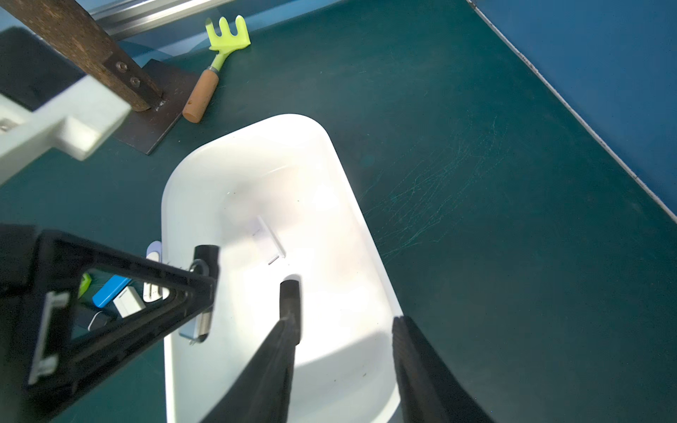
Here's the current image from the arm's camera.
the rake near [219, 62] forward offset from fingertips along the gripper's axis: 39 cm
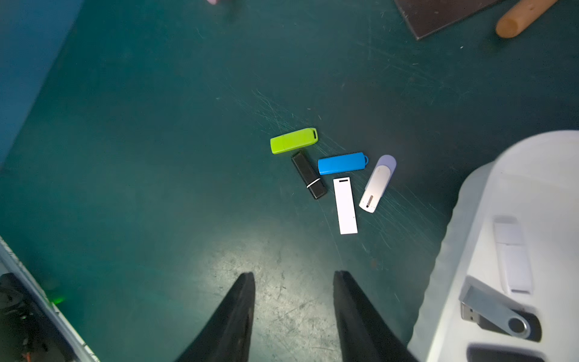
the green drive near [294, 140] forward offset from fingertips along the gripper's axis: 17 cm
